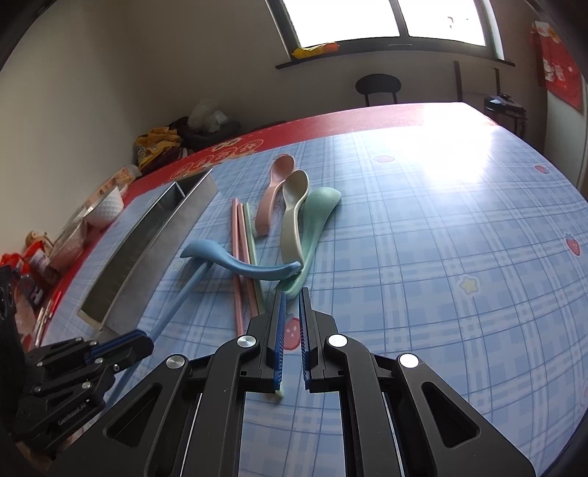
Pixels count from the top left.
Operator: Is the spot at <323, 374> further back in the scene than the spot at <343, 106>?
Robot: no
Operator: Give the range difference of the spot at <202, 163> relative to the spot at <426, 172>.
Robot: approx. 30.7 cm
Operator: What's the distance between the spot at <359, 358> and the spot at <323, 374>?
Robot: approx. 1.3 cm
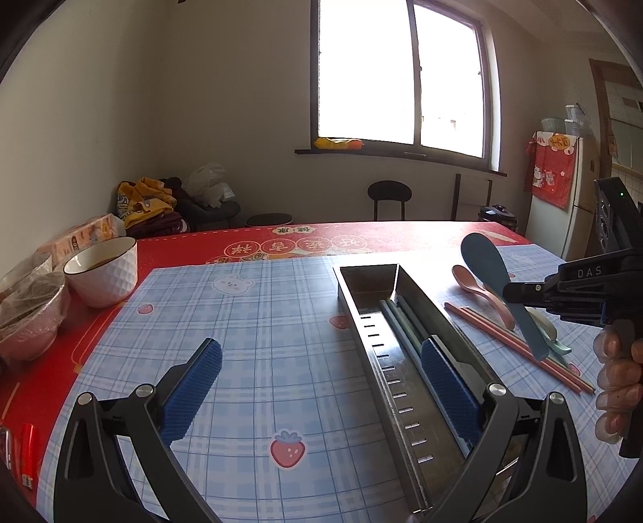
Operator: Is the spot at <200, 114> further back in the scene than the spot at <453, 75>?
Robot: no
Operator: Give the range difference of the spot at <248, 252> relative to the spot at <261, 436>.
Robot: approx. 31.4 cm
Operator: What's the distance between the spot at <261, 436> and the spot at <248, 252>?
Robot: approx. 36.1 cm
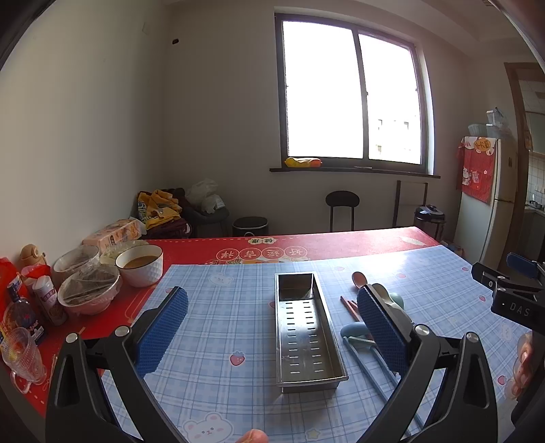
Operator: Is the spot at <333, 58> further back in the scene than the spot at <223, 317>?
Robot: yes
Operator: Give the range difference of the spot at <316, 203> relative to the spot at <289, 260>.
Robot: approx. 87.0 cm
Operator: What's the distance between the spot at <223, 317> and the spot at <316, 203>?
Robot: approx. 122.9 cm
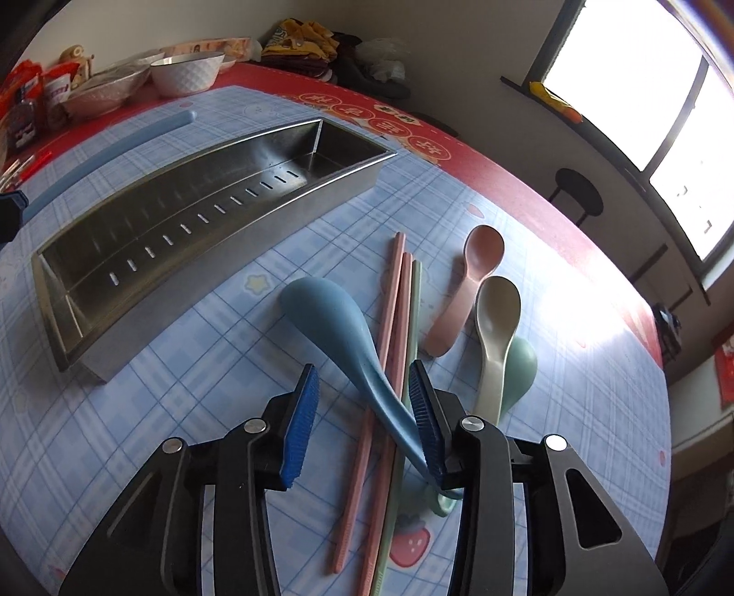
Operator: Is the spot at <261, 357> further back in the scene than the spot at <446, 328>?
Robot: no
Operator: Give the range difference of the spot at <190, 195> relative to the spot at <196, 424>.
Robot: approx. 6.9 cm
Operator: What's the distance between the spot at <432, 308> and the spot at <196, 424>?
Robot: approx. 15.9 cm
